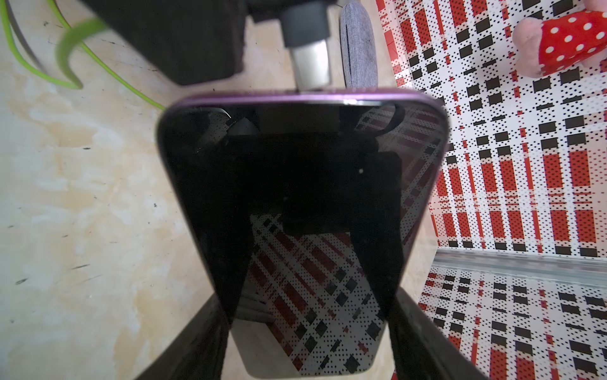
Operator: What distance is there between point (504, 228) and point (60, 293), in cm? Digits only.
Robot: 74.3
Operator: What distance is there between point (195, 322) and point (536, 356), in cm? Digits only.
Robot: 57.3
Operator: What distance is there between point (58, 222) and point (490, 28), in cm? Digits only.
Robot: 68.1
